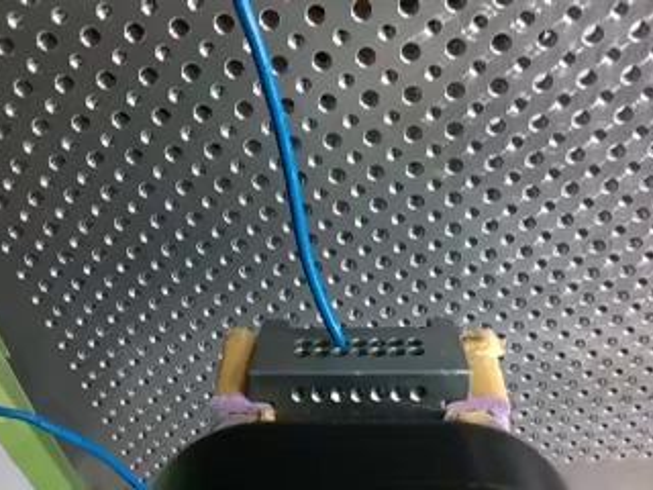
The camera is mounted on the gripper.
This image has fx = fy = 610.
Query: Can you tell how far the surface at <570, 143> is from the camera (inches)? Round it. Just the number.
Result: 12
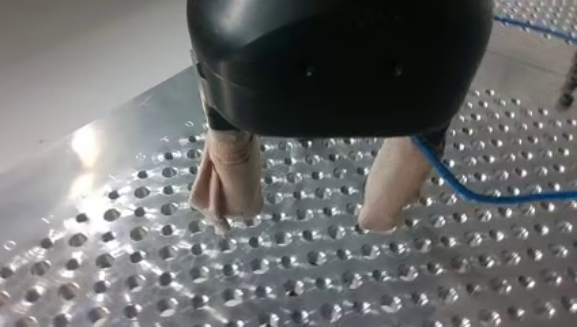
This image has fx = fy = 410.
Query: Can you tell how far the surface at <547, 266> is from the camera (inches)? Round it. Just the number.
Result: 8
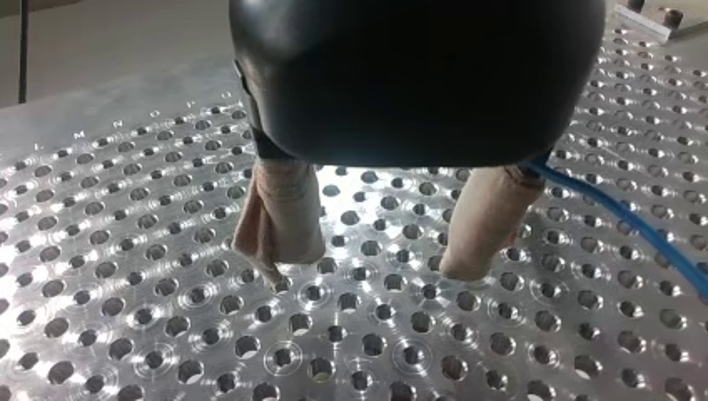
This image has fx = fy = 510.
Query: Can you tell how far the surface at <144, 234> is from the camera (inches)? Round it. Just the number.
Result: 9
